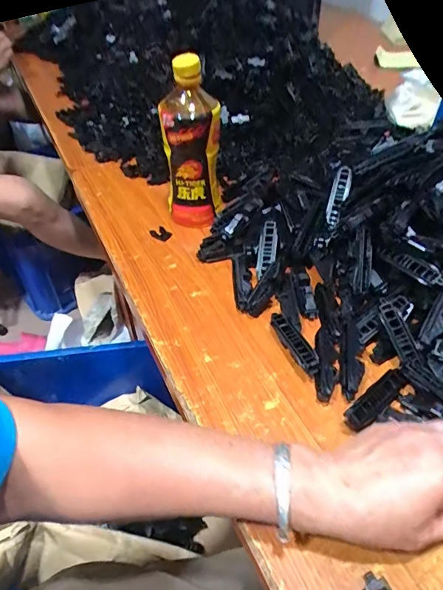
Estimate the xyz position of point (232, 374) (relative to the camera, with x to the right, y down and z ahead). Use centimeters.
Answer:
(1.1, 7.7, 42.0)

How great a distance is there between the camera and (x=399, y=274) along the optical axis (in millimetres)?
458

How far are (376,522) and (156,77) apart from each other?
27.52 inches

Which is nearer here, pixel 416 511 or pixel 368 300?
pixel 416 511

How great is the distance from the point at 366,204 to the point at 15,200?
0.73m

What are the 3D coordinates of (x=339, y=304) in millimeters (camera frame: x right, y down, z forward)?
(125, 10, 463)

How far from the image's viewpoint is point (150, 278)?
516mm

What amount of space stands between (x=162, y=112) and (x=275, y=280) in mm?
230

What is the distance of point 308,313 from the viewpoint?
1.528 feet

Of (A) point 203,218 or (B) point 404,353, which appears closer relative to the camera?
(B) point 404,353

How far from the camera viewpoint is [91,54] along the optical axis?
1018mm

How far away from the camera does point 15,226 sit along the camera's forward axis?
1074 millimetres

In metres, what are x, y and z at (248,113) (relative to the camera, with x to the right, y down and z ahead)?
(0.042, -0.280, 0.671)

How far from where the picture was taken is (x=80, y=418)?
0.31 metres

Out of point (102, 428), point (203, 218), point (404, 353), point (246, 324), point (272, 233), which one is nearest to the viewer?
point (102, 428)

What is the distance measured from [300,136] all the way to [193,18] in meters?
0.25

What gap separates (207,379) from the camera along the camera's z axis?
0.42m

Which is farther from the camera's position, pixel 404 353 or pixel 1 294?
pixel 1 294

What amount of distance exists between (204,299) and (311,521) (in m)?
0.27

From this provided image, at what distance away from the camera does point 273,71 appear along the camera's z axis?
0.67m

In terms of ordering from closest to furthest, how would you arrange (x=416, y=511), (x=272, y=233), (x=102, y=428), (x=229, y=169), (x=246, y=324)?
(x=416, y=511)
(x=102, y=428)
(x=246, y=324)
(x=272, y=233)
(x=229, y=169)

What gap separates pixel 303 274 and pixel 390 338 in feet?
0.41

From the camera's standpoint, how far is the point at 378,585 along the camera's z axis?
289mm
